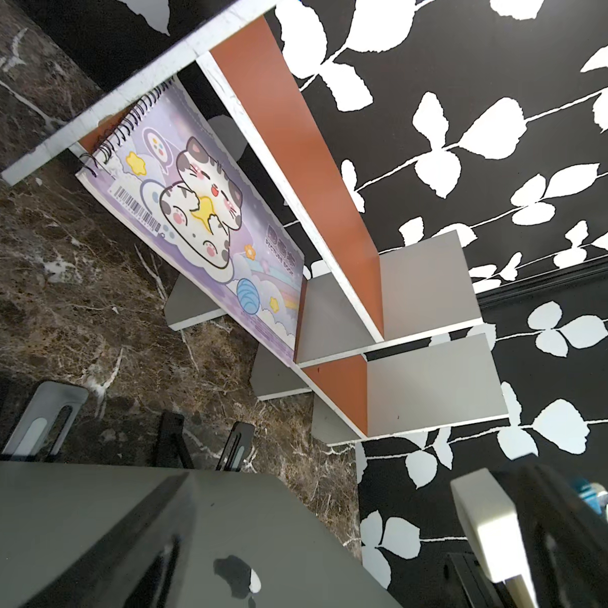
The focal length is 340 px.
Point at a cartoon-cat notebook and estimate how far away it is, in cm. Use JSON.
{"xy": [164, 176], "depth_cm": 31.7}
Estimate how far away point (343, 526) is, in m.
0.684
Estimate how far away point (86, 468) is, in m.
0.232
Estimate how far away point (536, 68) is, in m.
0.480
